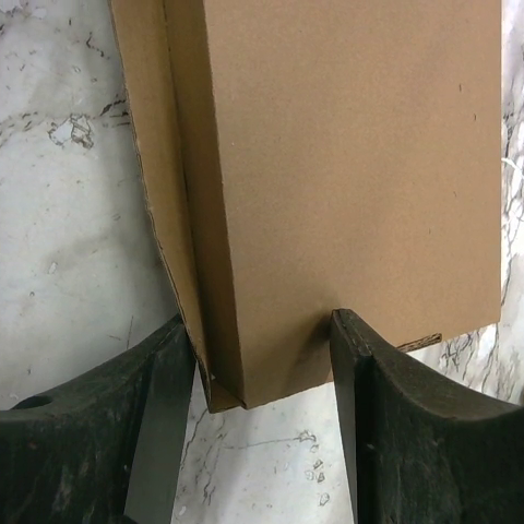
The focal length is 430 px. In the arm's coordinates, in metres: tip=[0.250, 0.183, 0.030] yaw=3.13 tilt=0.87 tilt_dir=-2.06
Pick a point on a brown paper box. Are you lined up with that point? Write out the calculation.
Brown paper box: at (330, 130)
Going straight down, the gripper lands at: (263, 316)
Offset right in the image ≈ 0.019 m
Offset up in the image ≈ 0.062 m
Image right, in the arm's axes = (cos(yaw), sin(yaw)) = (cos(3.13), sin(3.13)) = (-1.000, 0.012)
Image up, in the arm's axes = (-sin(yaw), cos(yaw)) = (-0.012, -1.000)
Move = offset right · image right + offset up · image up = 0.019 · (-1.000, 0.012) + 0.062 · (-0.012, -1.000) = (-0.020, -0.062) m
New position = tip + move = (0.250, 0.183) + (-0.020, -0.062) = (0.230, 0.121) m
Distance to move = √((-0.020)² + (-0.062)²) = 0.065 m
Lined up (within 0.02 m)? 0.065 ≥ 0.02, so no
